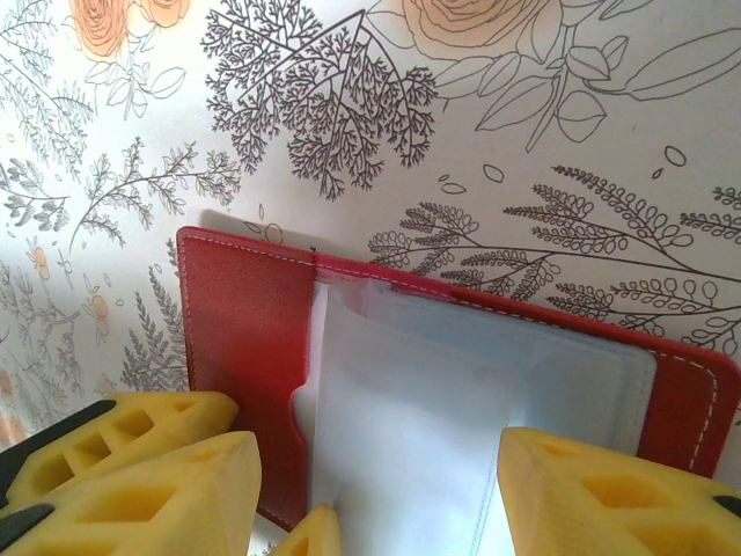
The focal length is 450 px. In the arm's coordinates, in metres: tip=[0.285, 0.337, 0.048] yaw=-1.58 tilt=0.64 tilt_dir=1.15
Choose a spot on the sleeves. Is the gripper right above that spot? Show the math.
Sleeves: pixel (463, 405)
Going straight down, the gripper lands at: (439, 397)
Offset right in the image ≈ 0.007 m
Offset up in the image ≈ -0.001 m
Image right, in the arm's axes = (cos(yaw), sin(yaw)) = (cos(-1.58), sin(-1.58)) = (-0.009, -1.000)
Image up, in the arm's axes = (-sin(yaw), cos(yaw)) = (1.000, -0.009)
Move = offset right * image right + offset up * image up = 0.007 * (-0.009, -1.000) + (-0.001) * (1.000, -0.009) = (-0.001, -0.007) m
Goal = tip + move = (0.285, 0.337) + (-0.001, -0.007) = (0.284, 0.330) m
Distance to move = sqrt((-0.001)^2 + (-0.007)^2) = 0.007 m
Lined up (within 0.02 m)? 0.007 < 0.02, so yes
